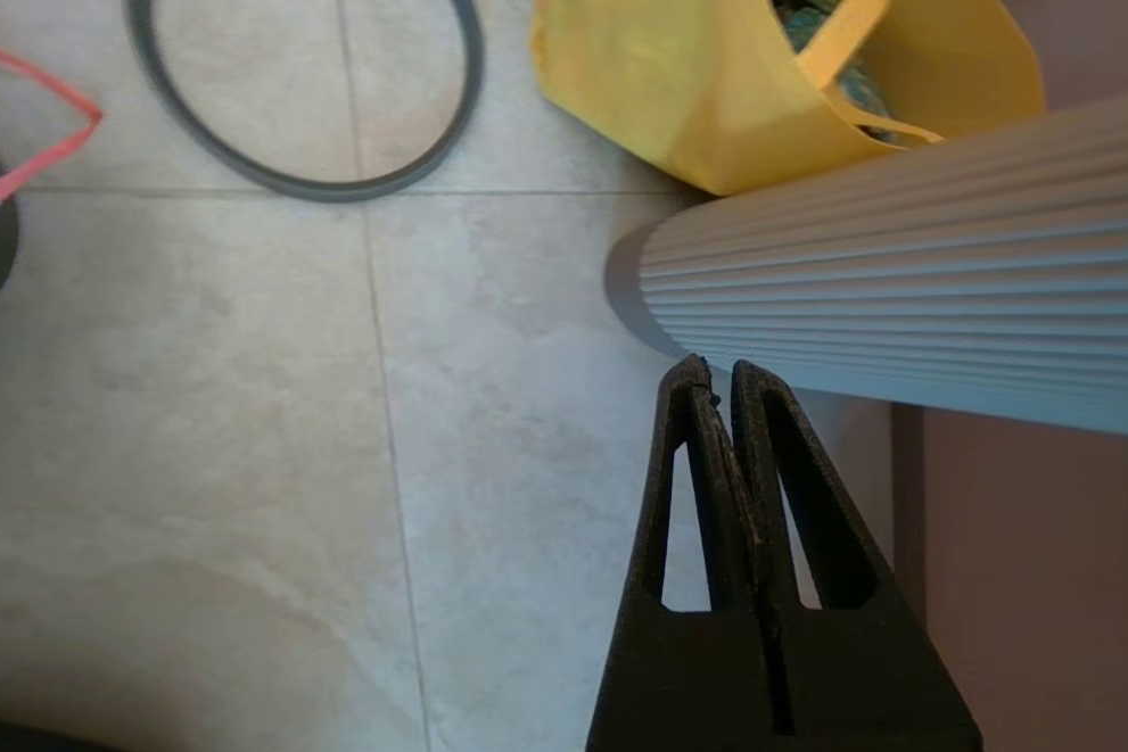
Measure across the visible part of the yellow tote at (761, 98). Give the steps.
Actual size ≈ 39.8 cm
Edge pixels: (548, 98), (1044, 98)
Apparent size = 1044 − 548 = 496 px
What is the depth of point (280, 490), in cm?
61.6
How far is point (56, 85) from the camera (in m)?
0.522
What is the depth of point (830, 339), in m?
0.438
